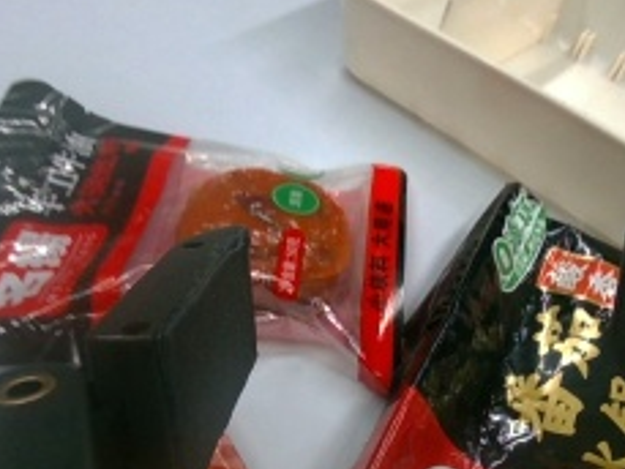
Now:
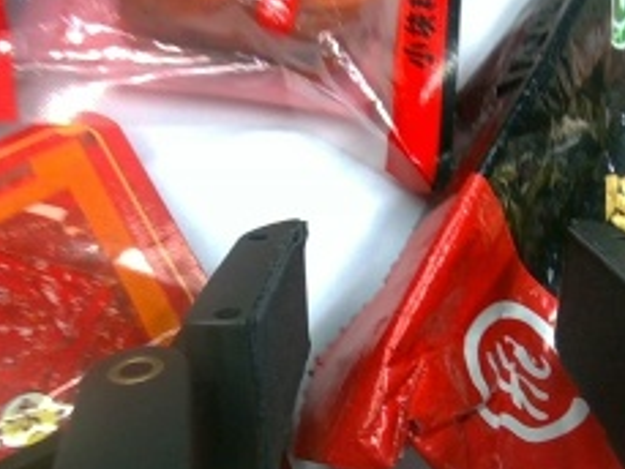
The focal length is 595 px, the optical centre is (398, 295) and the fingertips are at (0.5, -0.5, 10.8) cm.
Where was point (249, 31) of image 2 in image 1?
[268, 299]
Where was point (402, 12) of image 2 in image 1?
[365, 275]
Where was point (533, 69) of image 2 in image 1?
[447, 314]
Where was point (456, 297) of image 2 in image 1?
[403, 464]
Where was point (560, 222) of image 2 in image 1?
[476, 409]
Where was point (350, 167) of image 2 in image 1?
[334, 379]
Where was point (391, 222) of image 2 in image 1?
[364, 414]
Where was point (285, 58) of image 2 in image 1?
[290, 312]
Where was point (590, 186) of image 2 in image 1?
[495, 384]
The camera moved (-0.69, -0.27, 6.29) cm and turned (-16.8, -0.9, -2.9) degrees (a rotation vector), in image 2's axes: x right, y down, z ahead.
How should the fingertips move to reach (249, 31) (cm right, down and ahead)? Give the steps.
In image 1: (268, 299)
Lens distortion: small
With the camera's turn undone = (268, 299) rotated by (16.8, 0.9, 2.9) degrees = (277, 113)
Disparity in y = 113 - 31 = 82 px
Pixels from centre = 113 - 295 = -182 px
Depth = (focal length · move down - pixels from centre · move ahead) / disparity = (595 · (-0.27) - (-182) · 6.29) / 82 = (-160.65 - (-1144.78)) / 82 = 984.13 / 82 = 12.0 cm
Right of the camera = (x - centre x) · depth / focal length = (249 - 398) · 12.0 / 595 = -3.0 cm
Down from the camera = (y - centre y) · depth / focal length = (31 - 295) · 12.0 / 595 = -5.3 cm
From the fingertips = (right, down, depth) - fingertips = (-3.0, -5.3, 12.0) - (0.5, -0.5, 10.8) = (-3.5, -4.8, 1.2) cm
Between the fingers? no
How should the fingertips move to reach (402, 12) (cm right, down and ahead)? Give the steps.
In image 1: (365, 275)
Lens distortion: small
With the camera's turn undone = (365, 275) rotated by (16.8, 0.9, 2.9) degrees = (379, 92)
Disparity in y = 92 - 12 = 80 px
Pixels from centre = 92 - 295 = -203 px
Depth = (focal length · move down - pixels from centre · move ahead) / disparity = (595 · (-0.27) - (-203) · 6.29) / 80 = (-160.65 - (-1276.87)) / 80 = 1116.22 / 80 = 14.0 cm
Right of the camera = (x - centre x) · depth / focal length = (402 - 398) · 14.0 / 595 = 0.1 cm
Down from the camera = (y - centre y) · depth / focal length = (12 - 295) · 14.0 / 595 = -6.7 cm
From the fingertips = (right, down, depth) - fingertips = (0.1, -6.7, 14.0) - (0.5, -0.5, 10.8) = (-0.4, -6.2, 3.2) cm
Between the fingers? no
